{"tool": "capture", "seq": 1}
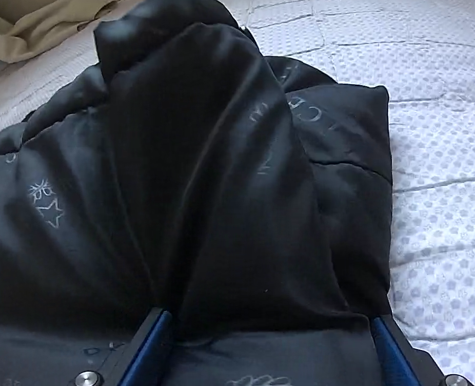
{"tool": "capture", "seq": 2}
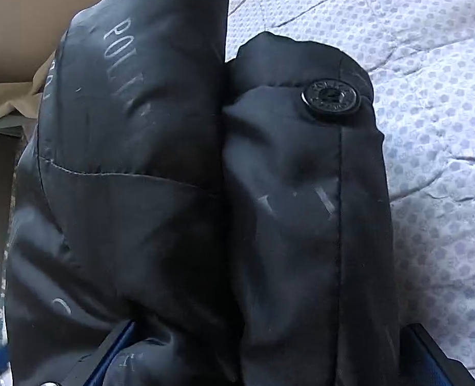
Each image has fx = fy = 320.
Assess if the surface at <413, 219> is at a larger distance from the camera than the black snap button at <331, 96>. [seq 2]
yes
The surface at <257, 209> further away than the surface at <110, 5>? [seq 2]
no
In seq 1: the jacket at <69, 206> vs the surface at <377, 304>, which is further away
Looks like the jacket at <69, 206>.
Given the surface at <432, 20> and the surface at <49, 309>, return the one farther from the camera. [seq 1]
The surface at <432, 20> is the farther one.
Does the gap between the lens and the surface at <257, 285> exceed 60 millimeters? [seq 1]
yes
